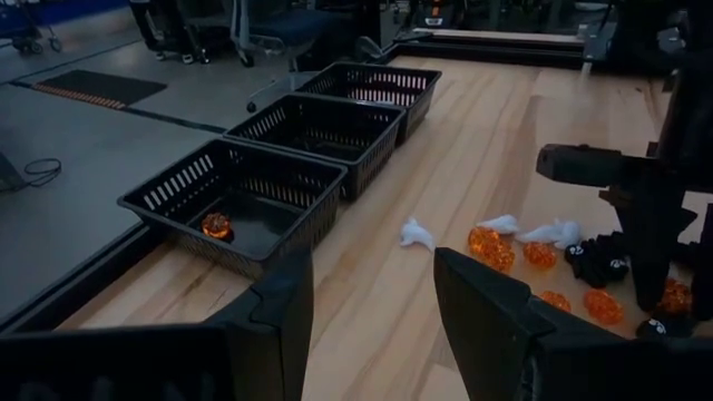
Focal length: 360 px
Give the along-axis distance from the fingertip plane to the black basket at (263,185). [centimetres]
24 centimetres
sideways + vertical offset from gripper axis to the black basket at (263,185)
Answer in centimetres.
10 centimetres left; 5 centimetres down
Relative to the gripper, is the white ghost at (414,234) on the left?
no
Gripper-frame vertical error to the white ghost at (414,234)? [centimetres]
7 centimetres down
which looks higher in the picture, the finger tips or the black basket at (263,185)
the black basket at (263,185)
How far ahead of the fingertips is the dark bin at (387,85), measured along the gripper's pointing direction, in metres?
0.40 metres
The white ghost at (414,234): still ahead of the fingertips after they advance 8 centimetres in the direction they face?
yes
